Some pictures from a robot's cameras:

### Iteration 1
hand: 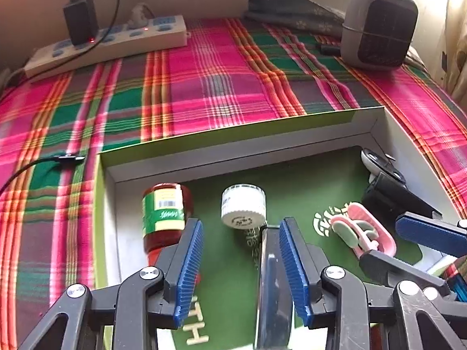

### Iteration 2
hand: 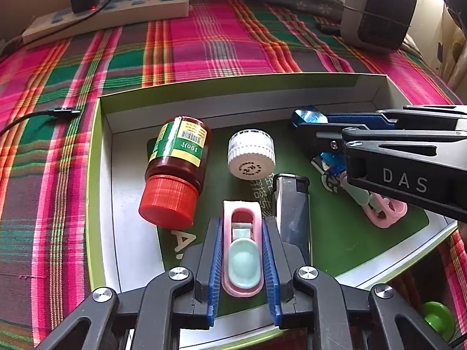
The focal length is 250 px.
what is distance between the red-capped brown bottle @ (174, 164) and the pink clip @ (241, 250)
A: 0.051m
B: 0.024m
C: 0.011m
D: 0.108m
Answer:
A
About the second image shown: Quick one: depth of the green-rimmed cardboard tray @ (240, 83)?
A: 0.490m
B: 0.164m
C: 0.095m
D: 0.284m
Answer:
B
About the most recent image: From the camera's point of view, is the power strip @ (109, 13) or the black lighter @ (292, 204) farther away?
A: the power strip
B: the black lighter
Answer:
A
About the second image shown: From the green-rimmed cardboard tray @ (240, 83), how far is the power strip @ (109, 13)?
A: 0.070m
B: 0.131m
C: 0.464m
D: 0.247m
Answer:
D
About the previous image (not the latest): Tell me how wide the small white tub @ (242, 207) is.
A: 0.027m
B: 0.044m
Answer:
A
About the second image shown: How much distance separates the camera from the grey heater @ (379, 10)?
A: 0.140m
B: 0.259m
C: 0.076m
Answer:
B
